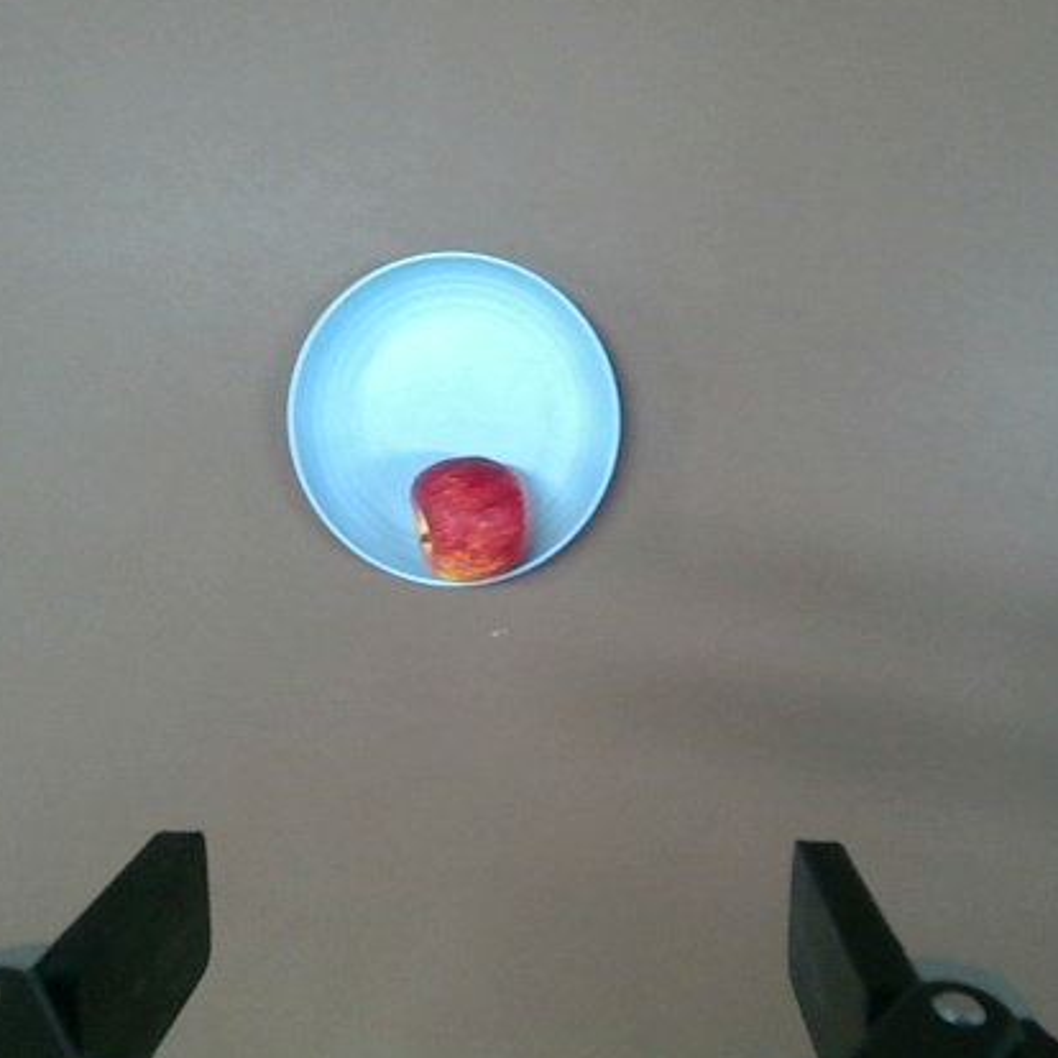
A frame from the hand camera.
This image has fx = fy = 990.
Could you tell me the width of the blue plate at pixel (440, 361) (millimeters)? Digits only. 203
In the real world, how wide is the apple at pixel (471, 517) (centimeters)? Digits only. 6.5
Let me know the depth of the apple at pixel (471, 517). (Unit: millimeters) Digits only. 553
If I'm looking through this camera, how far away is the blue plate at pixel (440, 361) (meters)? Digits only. 0.610
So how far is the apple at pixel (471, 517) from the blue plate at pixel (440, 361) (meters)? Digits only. 0.115
